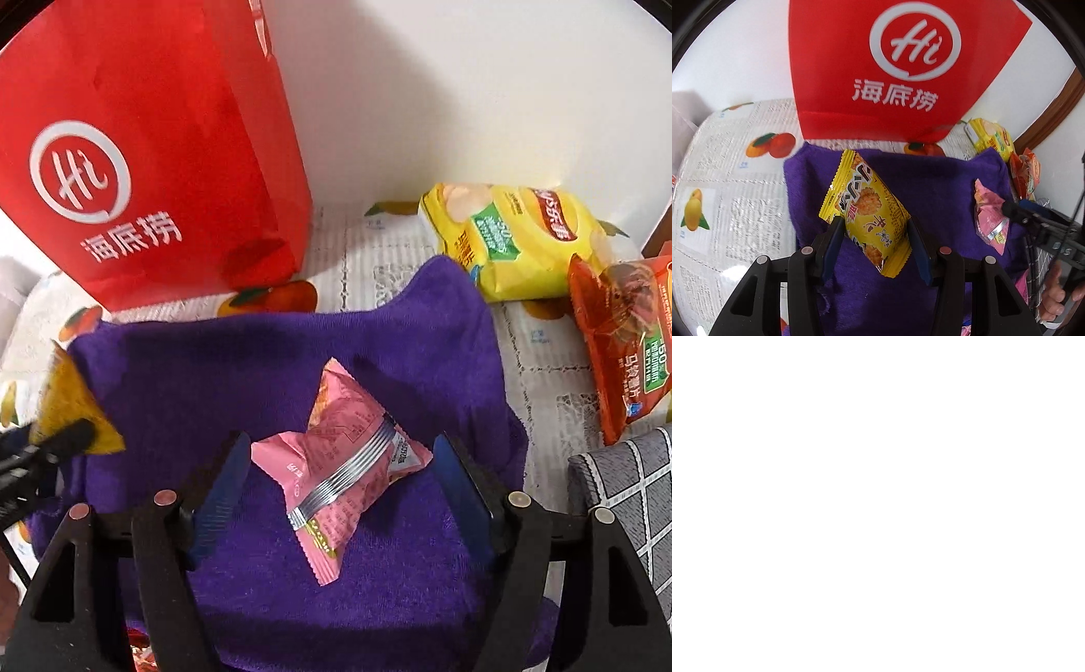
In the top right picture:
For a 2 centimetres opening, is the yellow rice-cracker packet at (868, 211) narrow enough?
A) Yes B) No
B
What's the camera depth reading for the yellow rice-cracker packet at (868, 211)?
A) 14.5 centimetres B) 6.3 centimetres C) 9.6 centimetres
C
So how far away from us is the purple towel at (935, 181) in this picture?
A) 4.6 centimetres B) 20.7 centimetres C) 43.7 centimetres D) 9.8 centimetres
B
